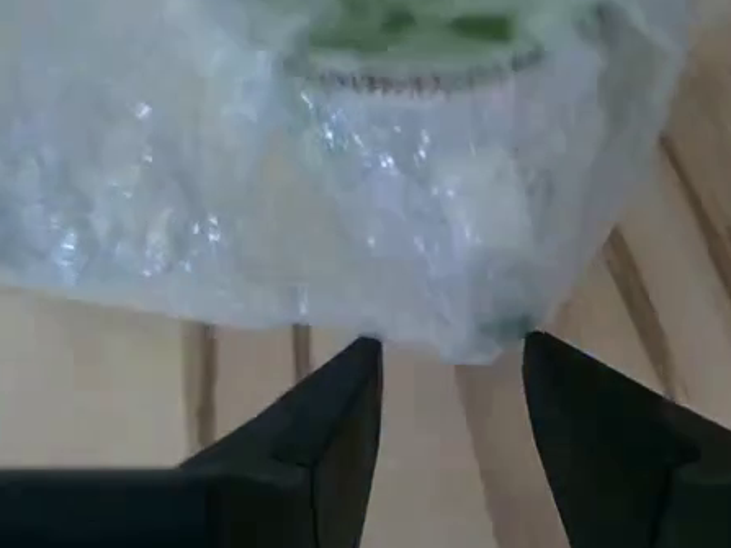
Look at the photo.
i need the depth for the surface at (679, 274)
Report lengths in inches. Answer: roughly 6.7 inches
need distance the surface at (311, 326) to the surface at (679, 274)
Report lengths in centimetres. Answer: roughly 12.6 centimetres
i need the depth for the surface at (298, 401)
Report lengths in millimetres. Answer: roughly 73 millimetres
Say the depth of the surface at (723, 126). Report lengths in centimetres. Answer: roughly 19.1 centimetres
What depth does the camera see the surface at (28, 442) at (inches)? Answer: roughly 7.1 inches
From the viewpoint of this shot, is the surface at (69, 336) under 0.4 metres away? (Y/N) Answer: Y
